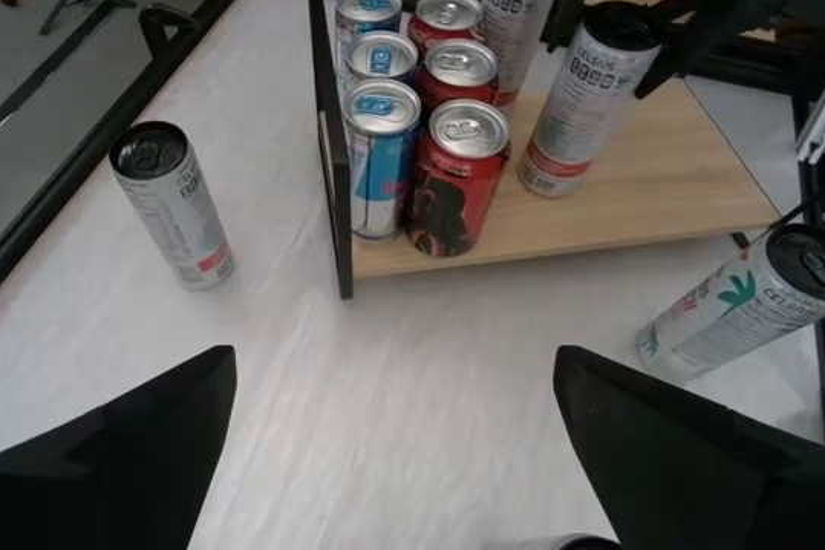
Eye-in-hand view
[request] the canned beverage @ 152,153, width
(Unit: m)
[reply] roughly 0.052 metres
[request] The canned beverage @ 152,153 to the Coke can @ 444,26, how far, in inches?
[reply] roughly 9.6 inches
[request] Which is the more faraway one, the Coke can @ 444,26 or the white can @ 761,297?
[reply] the Coke can
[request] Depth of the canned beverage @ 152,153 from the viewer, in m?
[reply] roughly 0.337 metres
